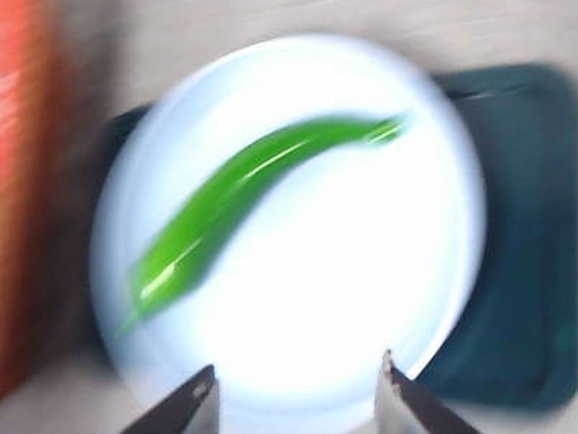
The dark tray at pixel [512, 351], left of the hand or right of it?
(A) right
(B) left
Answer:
(A) right
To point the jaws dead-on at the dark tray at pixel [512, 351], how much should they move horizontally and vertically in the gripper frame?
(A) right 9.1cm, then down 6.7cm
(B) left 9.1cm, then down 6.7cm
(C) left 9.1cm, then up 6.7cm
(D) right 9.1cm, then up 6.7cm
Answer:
(A) right 9.1cm, then down 6.7cm
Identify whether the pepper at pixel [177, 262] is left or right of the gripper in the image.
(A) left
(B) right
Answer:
(A) left
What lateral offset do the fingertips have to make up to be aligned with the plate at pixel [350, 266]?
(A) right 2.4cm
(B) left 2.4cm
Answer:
(A) right 2.4cm
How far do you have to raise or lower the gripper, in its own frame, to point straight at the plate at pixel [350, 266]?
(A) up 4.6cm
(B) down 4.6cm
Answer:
(B) down 4.6cm
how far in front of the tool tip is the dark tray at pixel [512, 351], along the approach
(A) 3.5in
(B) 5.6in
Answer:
(B) 5.6in
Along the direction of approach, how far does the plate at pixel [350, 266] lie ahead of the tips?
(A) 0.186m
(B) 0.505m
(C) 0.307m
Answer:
(A) 0.186m
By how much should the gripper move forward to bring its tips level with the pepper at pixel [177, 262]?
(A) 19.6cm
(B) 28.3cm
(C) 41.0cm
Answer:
(A) 19.6cm
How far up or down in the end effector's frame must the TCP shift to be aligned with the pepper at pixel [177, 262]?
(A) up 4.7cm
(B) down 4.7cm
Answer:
(B) down 4.7cm
